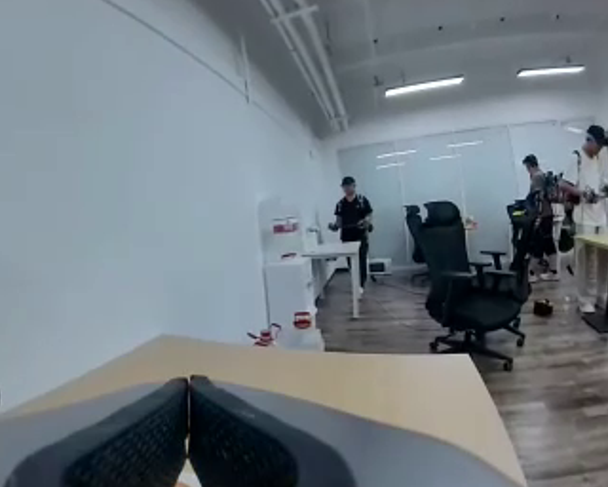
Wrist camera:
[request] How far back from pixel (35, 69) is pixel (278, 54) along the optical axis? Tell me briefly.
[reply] Around 2.68 m, I think.
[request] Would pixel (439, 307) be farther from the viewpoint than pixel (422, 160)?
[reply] No.
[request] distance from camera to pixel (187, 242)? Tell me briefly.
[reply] Estimated at 1.17 m.
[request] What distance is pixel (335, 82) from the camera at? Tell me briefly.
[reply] 3.32 m.
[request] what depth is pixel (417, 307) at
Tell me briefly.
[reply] Somewhere near 3.42 m.
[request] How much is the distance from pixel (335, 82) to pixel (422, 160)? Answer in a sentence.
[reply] It comes to 2.23 m.
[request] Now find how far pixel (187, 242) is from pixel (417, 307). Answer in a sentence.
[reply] My estimate is 2.97 m.
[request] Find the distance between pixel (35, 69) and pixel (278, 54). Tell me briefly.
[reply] Somewhere around 3.25 m.
